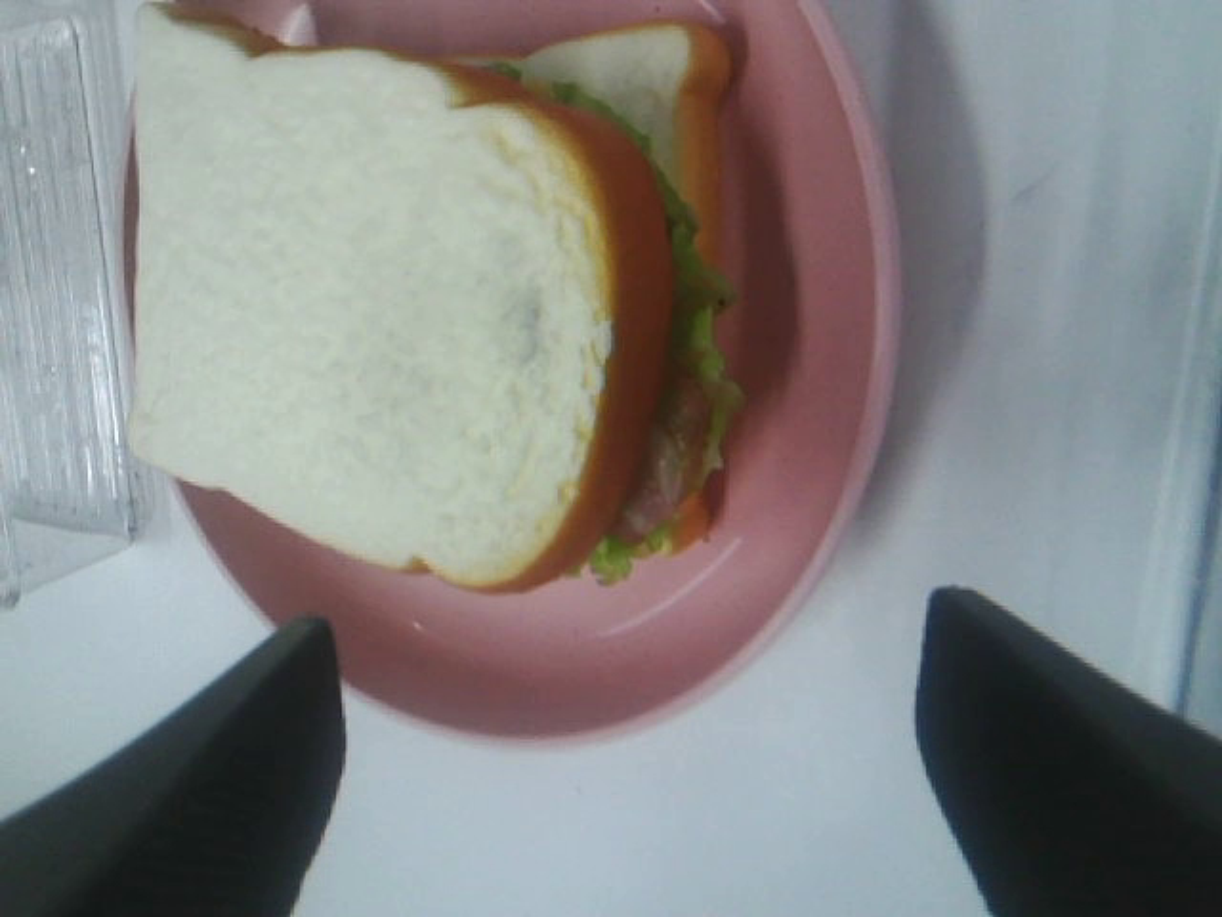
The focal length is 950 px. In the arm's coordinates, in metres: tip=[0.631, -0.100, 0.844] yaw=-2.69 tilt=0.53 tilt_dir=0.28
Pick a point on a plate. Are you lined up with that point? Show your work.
Plate: pixel (802, 384)
Spot straight below the gripper: (807, 485)
Offset right in the picture: about -0.006 m
Offset up in the picture: about 0.017 m
Picture right, in the arm's axes = (cos(yaw), sin(yaw)) = (cos(-2.69), sin(-2.69)) = (-0.900, -0.436)
Picture up, in the arm's axes = (-sin(yaw), cos(yaw)) = (0.436, -0.900)
Move = offset right * picture right + offset up * picture up = -0.006 * (-0.900, -0.436) + 0.017 * (0.436, -0.900) = (0.013, -0.013) m
Target = tip + move = (0.631, -0.100) + (0.013, -0.013) = (0.644, -0.113) m
Distance to move = sqrt(0.013^2 + (-0.013)^2) = 0.018 m
Lined up (within 0.02 m)? 0.018 < 0.02, so yes
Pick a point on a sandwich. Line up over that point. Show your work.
Sandwich: pixel (363, 306)
Spot straight below the gripper: (807, 485)
Offset right in the picture: about -0.081 m
Offset up in the picture: about 0.033 m
Picture right, in the arm's axes = (cos(yaw), sin(yaw)) = (cos(-2.69), sin(-2.69)) = (-0.900, -0.436)
Picture up, in the arm's axes = (-sin(yaw), cos(yaw)) = (0.436, -0.900)
Move = offset right * picture right + offset up * picture up = -0.081 * (-0.900, -0.436) + 0.033 * (0.436, -0.900) = (0.087, 0.006) m
Target = tip + move = (0.631, -0.100) + (0.087, 0.006) = (0.718, -0.094) m
Distance to move = sqrt(0.087^2 + 0.006^2) = 0.087 m
Lined up before the move (within 0.02 m)? 0.087 >= 0.02, so no
